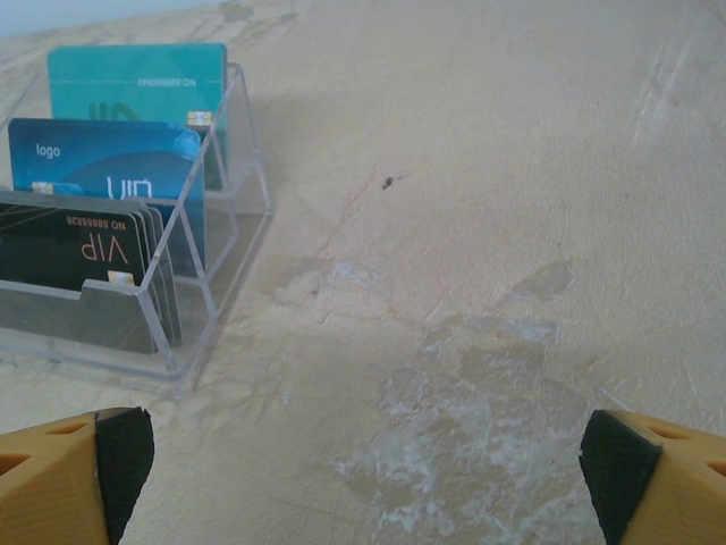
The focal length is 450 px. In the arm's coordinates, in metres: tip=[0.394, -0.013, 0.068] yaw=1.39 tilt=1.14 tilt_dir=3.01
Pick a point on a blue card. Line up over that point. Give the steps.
Blue card: at (108, 170)
Spot straight below the gripper: (384, 492)
Gap right in the image ≈ -0.102 m
Gap up in the image ≈ 0.105 m
Image right, in the arm's axes = (cos(yaw), sin(yaw)) = (cos(1.39), sin(1.39)) = (0.180, 0.984)
Image up, in the arm's axes = (-sin(yaw), cos(yaw)) = (-0.984, 0.180)
Move = gap right × image right + gap up × image up = -0.102 × (0.180, 0.984) + 0.105 × (-0.984, 0.180) = (-0.122, -0.081) m
New position = tip + move = (0.394, -0.013) + (-0.122, -0.081) = (0.272, -0.094) m
Length of the move = √((-0.122)² + (-0.081)²) = 0.146 m
Already lined up (within 0.02 m)? 0.146 ≥ 0.02, so no
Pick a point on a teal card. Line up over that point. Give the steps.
Teal card: at (136, 85)
Spot straight below the gripper: (384, 492)
Gap right in the image ≈ -0.093 m
Gap up in the image ≈ 0.140 m
Image right, in the arm's axes = (cos(yaw), sin(yaw)) = (cos(1.39), sin(1.39)) = (0.180, 0.984)
Image up, in the arm's axes = (-sin(yaw), cos(yaw)) = (-0.984, 0.180)
Move = gap right × image right + gap up × image up = -0.093 × (0.180, 0.984) + 0.140 × (-0.984, 0.180) = (-0.155, -0.066) m
New position = tip + move = (0.394, -0.013) + (-0.155, -0.066) = (0.239, -0.079) m
Length of the move = √((-0.155)² + (-0.066)²) = 0.168 m
Already lined up (within 0.02 m)? 0.168 ≥ 0.02, so no
